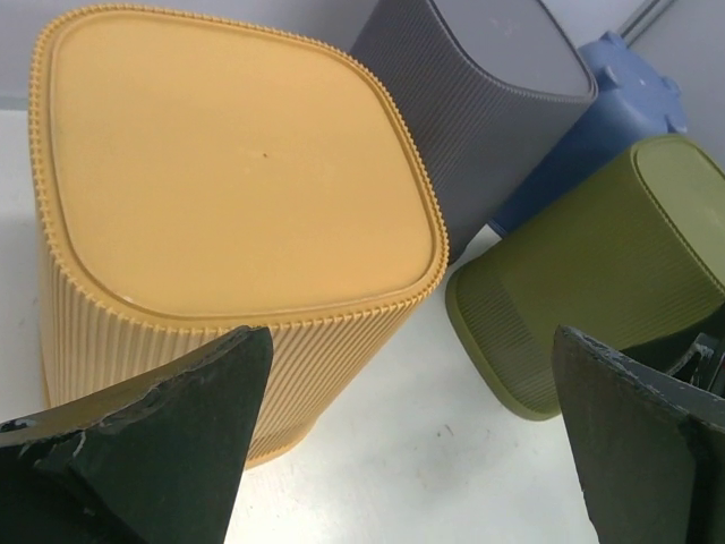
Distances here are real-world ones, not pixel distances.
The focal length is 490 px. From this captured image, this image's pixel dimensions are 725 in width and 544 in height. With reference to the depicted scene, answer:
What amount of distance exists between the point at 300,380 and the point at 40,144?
0.17m

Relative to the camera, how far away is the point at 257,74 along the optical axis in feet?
0.98

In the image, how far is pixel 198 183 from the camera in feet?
0.81

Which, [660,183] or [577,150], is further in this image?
[577,150]

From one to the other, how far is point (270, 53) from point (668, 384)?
0.29 m

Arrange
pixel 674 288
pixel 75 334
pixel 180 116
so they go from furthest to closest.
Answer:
pixel 674 288 > pixel 180 116 > pixel 75 334

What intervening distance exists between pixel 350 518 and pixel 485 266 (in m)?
0.33

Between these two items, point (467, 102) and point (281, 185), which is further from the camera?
point (467, 102)

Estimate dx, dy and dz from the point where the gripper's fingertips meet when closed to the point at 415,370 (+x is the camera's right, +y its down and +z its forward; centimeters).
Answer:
(5.1, 9.9, 44.4)

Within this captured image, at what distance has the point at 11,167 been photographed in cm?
53.2

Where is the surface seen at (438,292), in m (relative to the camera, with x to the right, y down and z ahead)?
(0.106, 0.029, 0.667)

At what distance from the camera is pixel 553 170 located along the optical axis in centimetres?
67.4

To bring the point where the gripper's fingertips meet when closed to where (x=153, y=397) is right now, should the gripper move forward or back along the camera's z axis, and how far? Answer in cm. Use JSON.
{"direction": "back", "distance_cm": 5.5}

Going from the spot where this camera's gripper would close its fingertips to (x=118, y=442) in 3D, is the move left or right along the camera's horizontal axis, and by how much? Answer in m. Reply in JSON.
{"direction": "left", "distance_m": 0.052}

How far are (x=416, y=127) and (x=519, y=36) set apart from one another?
0.14m

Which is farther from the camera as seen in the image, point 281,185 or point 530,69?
point 530,69

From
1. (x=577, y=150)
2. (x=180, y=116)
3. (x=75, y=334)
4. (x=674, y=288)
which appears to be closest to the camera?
(x=75, y=334)

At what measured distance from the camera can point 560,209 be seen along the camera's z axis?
1.729 feet

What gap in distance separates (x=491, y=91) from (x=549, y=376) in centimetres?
33.3

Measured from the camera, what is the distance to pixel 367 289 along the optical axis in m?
0.26

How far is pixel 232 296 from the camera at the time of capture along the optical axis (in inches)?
8.94

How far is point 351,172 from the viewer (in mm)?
289

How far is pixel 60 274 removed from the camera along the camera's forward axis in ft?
0.68

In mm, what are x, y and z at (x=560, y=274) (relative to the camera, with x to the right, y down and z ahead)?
(216, 3, 517)

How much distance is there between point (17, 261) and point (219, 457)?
1.553ft

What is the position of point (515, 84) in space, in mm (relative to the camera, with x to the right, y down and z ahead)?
(135, -164, 419)

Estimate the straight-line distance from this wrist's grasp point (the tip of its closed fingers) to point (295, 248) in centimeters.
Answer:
11.7
